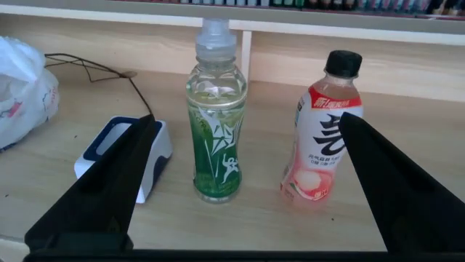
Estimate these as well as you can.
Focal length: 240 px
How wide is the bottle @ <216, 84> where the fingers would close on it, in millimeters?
59

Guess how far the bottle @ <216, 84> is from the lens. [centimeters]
24.1

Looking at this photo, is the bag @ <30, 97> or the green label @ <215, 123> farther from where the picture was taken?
bag

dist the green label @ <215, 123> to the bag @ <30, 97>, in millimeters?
374

